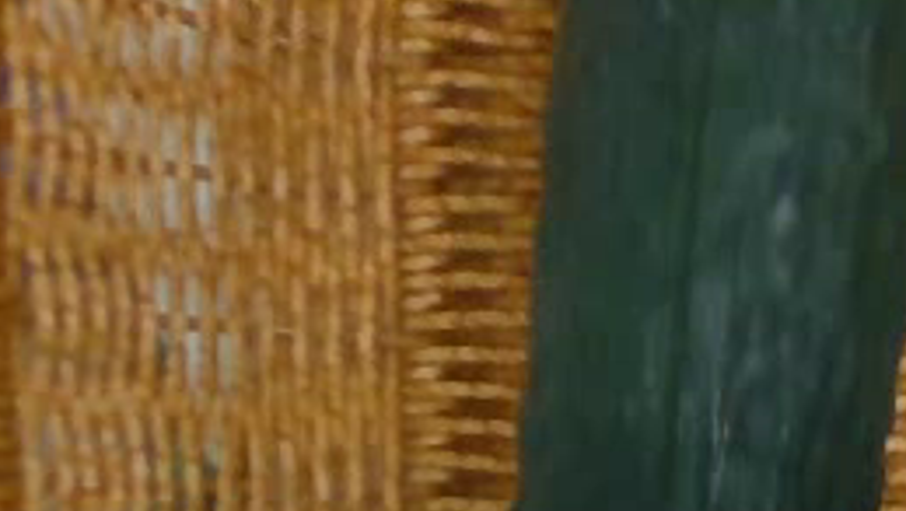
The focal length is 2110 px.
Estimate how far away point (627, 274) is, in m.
0.178
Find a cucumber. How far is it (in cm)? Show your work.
Pixel: (732, 348)
Edge pixels: (528, 374), (889, 416)
Span in pixels = √((889 − 528)² + (416 − 374)²) = 363 px
Real span ≈ 3.1 cm
Depth = focal length × real span ÷ span in pixels = 2110 × 3.1 ÷ 363 = 18.0 cm
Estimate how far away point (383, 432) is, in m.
0.305
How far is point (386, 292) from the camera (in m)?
0.304
